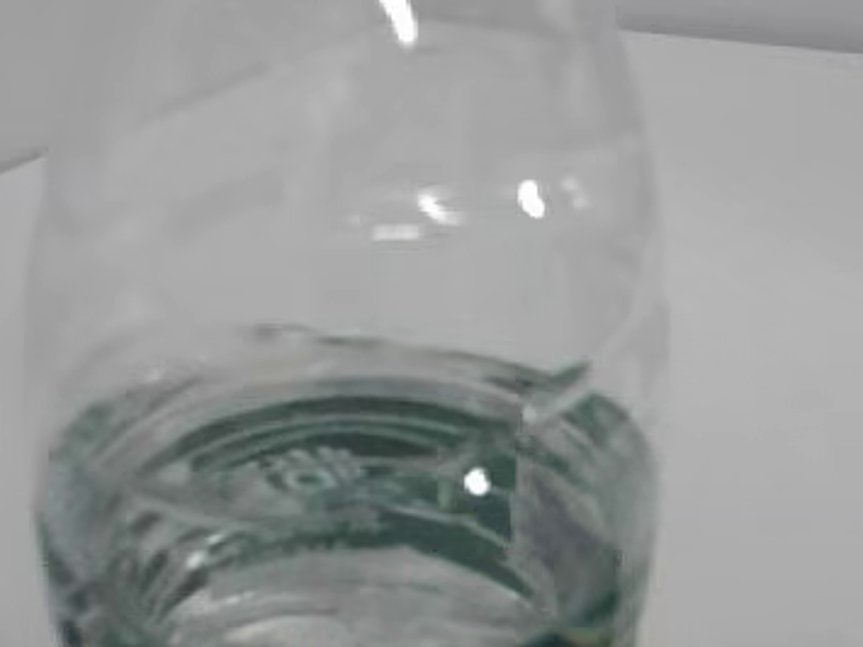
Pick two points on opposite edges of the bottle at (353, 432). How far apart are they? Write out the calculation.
Real size: about 15.0 cm
Endpoints: (37, 432), (652, 432)
Apparent size = 652 - 37 = 615 px
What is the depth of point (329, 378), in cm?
30.7
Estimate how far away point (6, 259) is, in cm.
38.3
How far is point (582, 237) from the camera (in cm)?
39.8
